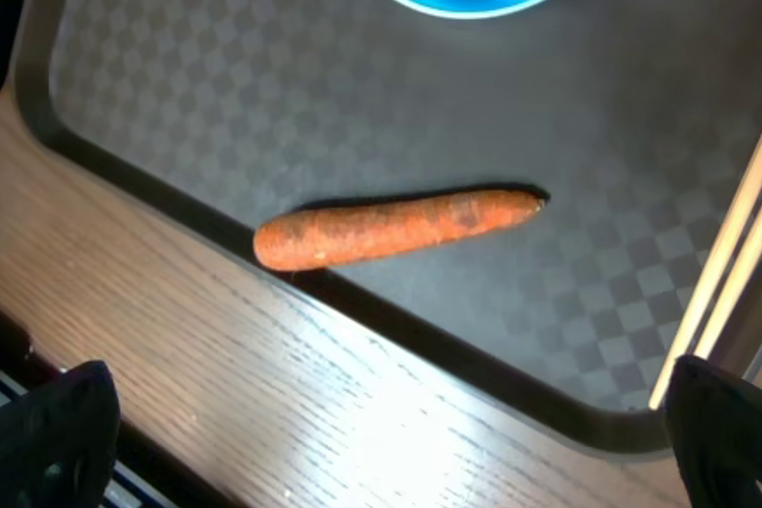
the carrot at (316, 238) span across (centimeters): 2.2
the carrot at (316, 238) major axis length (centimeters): 13.1
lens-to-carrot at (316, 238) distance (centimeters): 25.9
